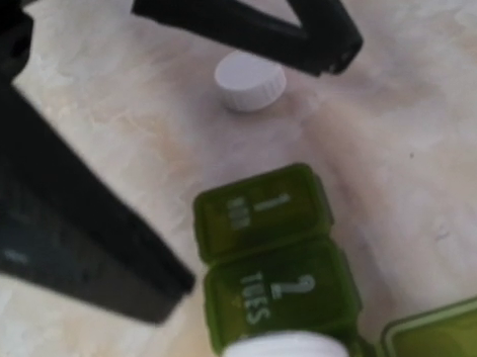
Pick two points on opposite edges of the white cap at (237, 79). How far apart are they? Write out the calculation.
True span: about 3.1 cm
Edge pixels: (214, 71), (279, 95)
Span in pixels = sqrt((279 - 214)^2 + (95 - 71)^2) = 69 px
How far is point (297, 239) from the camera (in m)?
0.149
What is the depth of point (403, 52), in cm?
22.2
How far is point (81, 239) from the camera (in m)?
0.072
